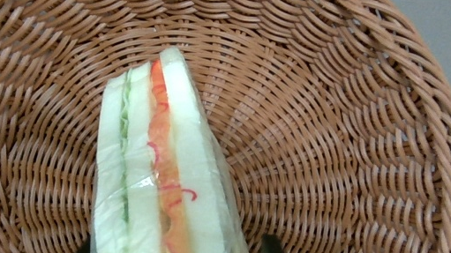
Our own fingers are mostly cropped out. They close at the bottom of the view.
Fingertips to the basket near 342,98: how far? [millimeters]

120 mm.

